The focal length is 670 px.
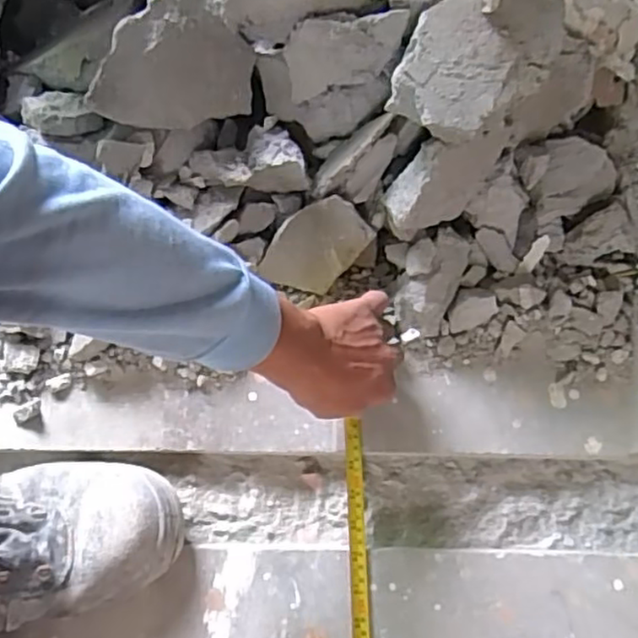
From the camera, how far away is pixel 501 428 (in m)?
0.62

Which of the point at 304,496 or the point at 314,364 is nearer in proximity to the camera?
the point at 314,364

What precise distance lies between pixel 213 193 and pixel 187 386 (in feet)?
0.60

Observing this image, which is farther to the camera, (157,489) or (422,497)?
(422,497)

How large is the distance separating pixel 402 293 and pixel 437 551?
0.23 m

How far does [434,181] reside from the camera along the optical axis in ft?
1.87

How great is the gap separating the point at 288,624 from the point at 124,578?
5.45 inches

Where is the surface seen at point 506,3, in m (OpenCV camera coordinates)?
(0.156, -0.264, 0.561)

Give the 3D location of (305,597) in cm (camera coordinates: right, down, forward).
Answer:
(-1.1, 23.0, 56.7)

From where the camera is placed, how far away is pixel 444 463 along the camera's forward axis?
0.62 m

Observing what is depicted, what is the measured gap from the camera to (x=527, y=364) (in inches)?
25.30

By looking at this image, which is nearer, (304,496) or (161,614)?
(161,614)

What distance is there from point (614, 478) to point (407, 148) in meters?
0.35

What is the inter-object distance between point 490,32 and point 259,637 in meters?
0.53

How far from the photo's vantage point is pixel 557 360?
640 mm

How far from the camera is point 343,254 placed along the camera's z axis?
62.0 cm

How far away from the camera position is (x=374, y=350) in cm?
53.9

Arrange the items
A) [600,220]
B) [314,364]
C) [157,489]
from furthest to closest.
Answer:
[600,220] → [157,489] → [314,364]

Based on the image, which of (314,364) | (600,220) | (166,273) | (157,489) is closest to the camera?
(166,273)

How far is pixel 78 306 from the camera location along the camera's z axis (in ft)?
1.11

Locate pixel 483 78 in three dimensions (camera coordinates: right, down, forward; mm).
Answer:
(131, -192, 538)

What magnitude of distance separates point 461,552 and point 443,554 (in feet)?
0.06

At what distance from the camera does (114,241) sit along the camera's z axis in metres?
0.34
